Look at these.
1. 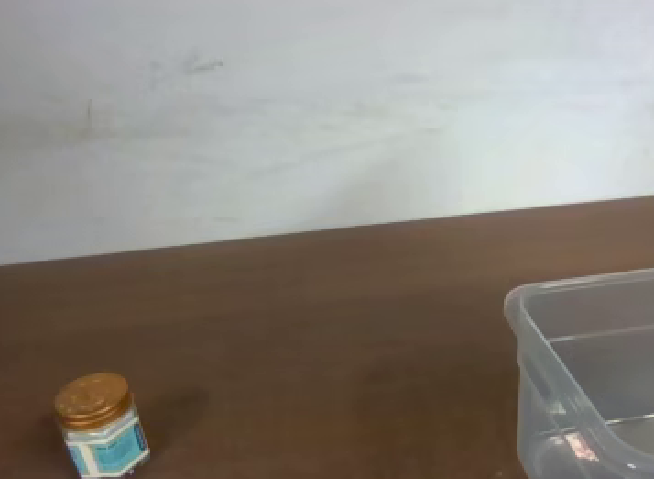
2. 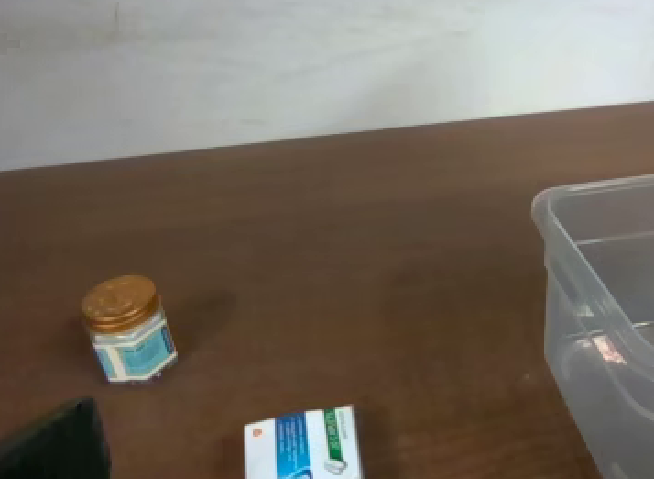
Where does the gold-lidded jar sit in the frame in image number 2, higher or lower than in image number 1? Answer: Higher
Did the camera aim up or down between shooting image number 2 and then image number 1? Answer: Up
